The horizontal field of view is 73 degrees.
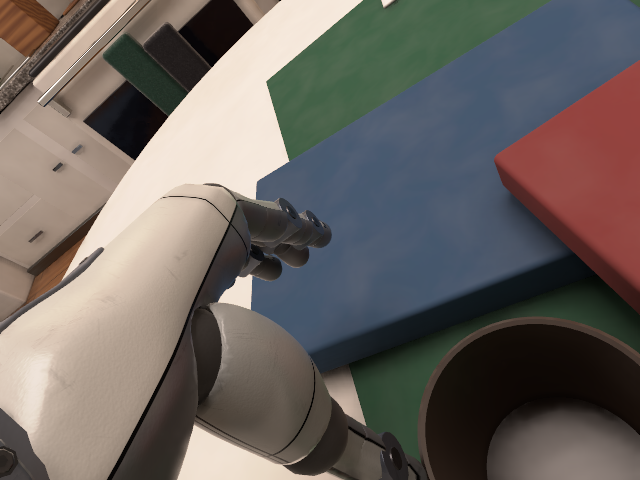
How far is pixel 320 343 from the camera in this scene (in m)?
0.296

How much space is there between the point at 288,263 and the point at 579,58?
0.806ft

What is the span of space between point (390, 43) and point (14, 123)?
2775 millimetres

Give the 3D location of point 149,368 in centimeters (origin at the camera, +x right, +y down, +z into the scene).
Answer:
(-3.1, 2.3, 7.8)

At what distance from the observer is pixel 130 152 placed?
2.336 metres

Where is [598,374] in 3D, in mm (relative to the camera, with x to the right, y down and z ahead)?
(115, 55, 179)

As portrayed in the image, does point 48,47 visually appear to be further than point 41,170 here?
No

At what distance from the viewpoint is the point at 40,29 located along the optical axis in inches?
93.11

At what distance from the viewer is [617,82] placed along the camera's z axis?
23.2 cm

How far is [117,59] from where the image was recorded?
1.884 m

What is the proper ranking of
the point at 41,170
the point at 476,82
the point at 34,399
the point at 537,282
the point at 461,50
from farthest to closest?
the point at 41,170 → the point at 461,50 → the point at 476,82 → the point at 537,282 → the point at 34,399

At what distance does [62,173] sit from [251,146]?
2.710 m

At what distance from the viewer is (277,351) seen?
0.102 metres

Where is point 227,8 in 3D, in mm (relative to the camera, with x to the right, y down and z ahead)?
(-419, -1049, 1970)

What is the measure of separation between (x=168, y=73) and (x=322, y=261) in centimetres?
194.6

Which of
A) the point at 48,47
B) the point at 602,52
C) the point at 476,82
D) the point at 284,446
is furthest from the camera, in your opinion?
the point at 48,47

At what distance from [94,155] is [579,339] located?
307.0cm

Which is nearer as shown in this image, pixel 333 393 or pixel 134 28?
pixel 333 393

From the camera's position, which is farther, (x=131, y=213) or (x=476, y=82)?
(x=131, y=213)

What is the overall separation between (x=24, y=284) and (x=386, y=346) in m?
3.619

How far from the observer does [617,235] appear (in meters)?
0.188

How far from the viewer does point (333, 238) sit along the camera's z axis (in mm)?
345

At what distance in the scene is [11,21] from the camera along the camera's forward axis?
231.3cm
